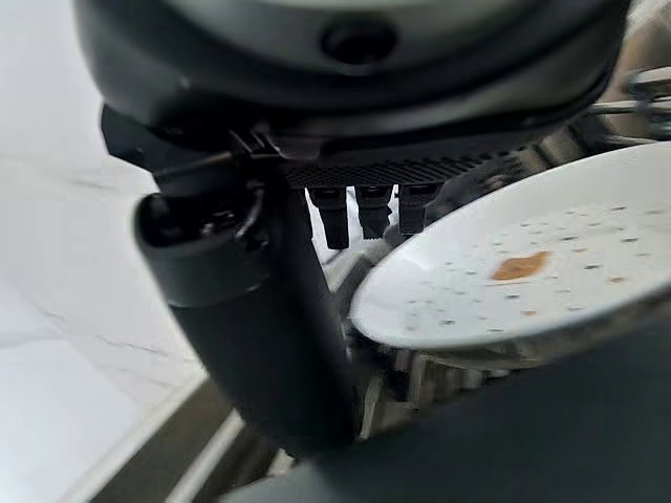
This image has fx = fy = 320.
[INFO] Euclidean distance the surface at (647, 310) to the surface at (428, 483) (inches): 4
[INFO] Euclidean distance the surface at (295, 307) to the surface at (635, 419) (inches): 2
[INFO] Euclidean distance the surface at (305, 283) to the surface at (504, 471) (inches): 2
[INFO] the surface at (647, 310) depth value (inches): 4
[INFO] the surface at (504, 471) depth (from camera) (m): 0.05
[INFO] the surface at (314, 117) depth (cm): 5
